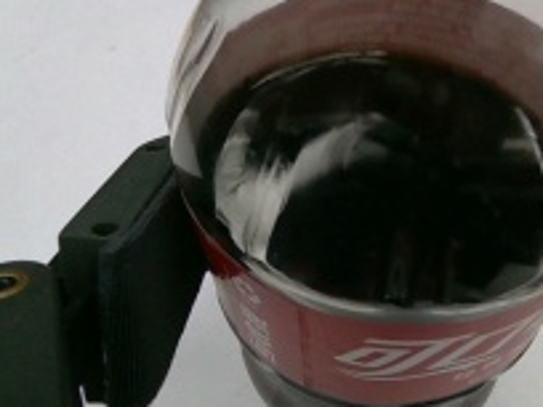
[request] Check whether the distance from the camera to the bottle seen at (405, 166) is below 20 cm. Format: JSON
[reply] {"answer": true}
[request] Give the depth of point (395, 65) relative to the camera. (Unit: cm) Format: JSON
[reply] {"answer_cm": 6.6}
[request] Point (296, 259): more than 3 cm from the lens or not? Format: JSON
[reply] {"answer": true}
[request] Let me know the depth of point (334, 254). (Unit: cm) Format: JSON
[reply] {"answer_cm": 6.9}
